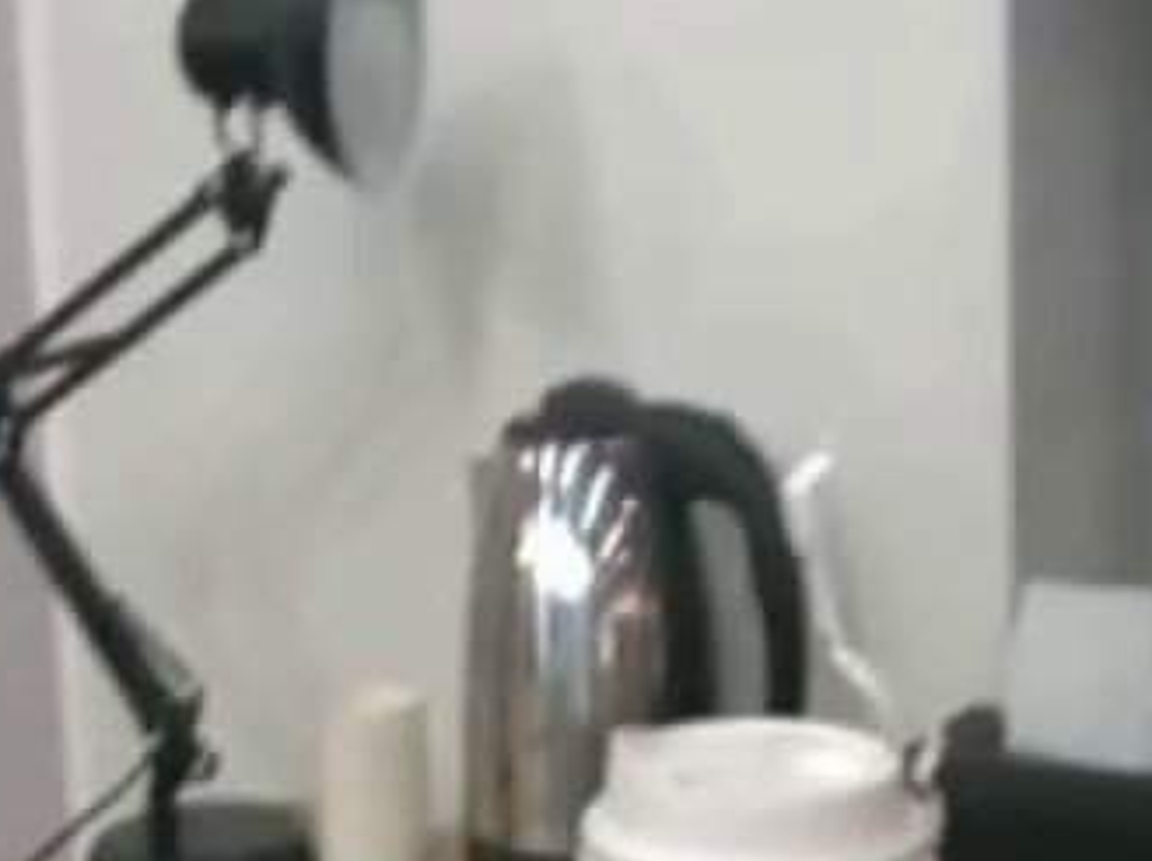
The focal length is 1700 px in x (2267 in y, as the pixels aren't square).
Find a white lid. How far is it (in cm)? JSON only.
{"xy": [730, 817], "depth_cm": 40.0}
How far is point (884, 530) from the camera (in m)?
0.99
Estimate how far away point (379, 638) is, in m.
1.26
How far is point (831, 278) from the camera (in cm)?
99.0
